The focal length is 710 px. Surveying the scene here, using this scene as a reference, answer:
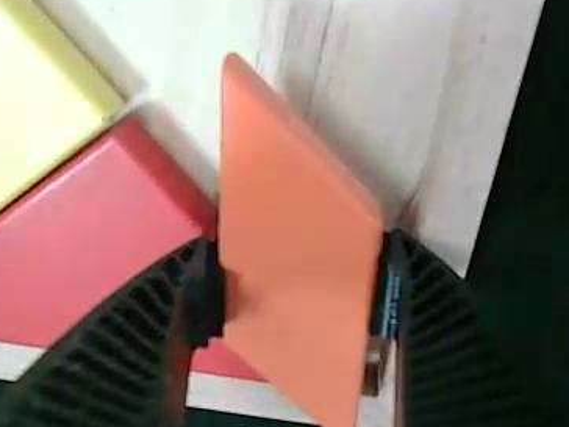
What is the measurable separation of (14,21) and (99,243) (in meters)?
0.044

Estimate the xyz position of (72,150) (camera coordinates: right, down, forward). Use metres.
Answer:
(-0.038, -0.011, 0.127)

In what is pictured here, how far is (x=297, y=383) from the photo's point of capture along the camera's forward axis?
133 millimetres

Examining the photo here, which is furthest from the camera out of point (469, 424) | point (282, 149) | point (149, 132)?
point (149, 132)

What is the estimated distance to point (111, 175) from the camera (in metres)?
0.129

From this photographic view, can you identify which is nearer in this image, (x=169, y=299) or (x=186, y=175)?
(x=169, y=299)

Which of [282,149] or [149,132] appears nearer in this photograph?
[282,149]

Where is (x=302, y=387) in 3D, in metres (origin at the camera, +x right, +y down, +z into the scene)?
(0.003, 0.032, 0.133)

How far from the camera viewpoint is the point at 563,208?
132mm

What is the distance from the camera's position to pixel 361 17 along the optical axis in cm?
12.0

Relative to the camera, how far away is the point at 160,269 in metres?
0.116

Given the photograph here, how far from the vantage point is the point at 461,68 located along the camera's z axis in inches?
4.80

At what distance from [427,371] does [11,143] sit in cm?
8.1

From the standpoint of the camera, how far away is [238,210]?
118 millimetres

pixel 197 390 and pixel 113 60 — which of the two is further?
pixel 197 390

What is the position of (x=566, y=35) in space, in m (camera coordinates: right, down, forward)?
(0.047, -0.030, 0.116)

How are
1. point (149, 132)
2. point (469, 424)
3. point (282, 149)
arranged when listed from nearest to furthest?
point (469, 424) → point (282, 149) → point (149, 132)

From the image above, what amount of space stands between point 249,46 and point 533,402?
72 millimetres

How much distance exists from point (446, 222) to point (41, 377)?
0.253 ft

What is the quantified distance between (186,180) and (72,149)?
2.1cm

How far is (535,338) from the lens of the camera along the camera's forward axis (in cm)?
14.7

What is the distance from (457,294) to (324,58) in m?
0.046

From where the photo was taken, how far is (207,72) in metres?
0.125
